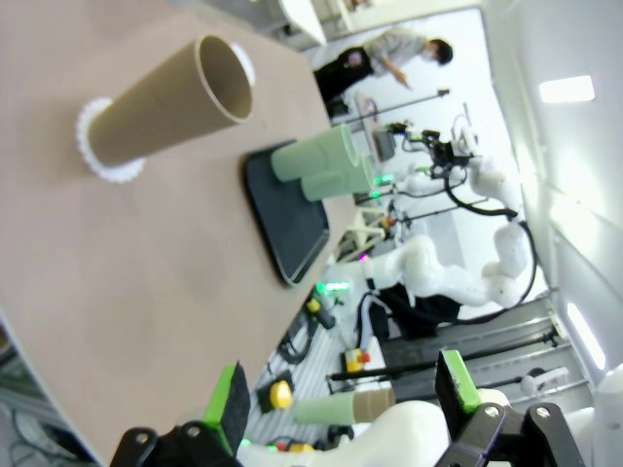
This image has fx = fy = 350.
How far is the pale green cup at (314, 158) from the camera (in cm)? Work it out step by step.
True span ≈ 7.1 cm
Endpoints: (307, 138), (319, 173)
Span in the image = √((319 − 307)² + (173 − 138)²) = 37 px
Distance from the camera = focal length × true span / span in the image = 350 × 7.1 / 37 = 67.2 cm
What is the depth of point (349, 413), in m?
0.80
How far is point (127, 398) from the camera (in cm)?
28.5
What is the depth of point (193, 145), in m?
0.47
